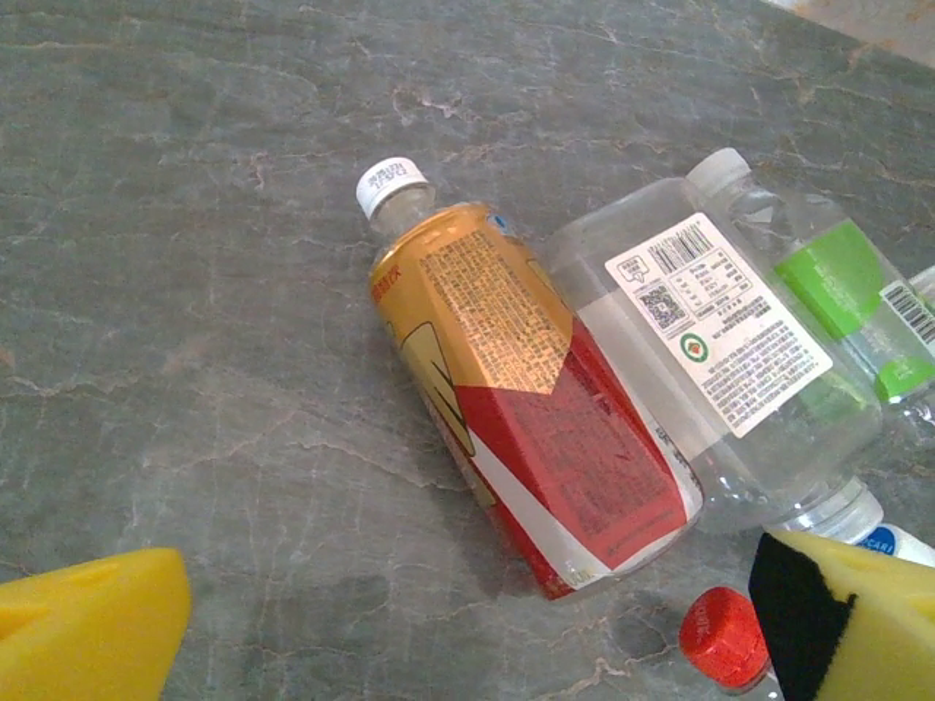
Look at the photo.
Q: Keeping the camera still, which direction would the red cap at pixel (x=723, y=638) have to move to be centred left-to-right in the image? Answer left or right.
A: left
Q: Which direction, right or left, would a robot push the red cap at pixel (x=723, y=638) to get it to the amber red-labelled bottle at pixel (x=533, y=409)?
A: left
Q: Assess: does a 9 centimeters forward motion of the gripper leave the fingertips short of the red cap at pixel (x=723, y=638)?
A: no
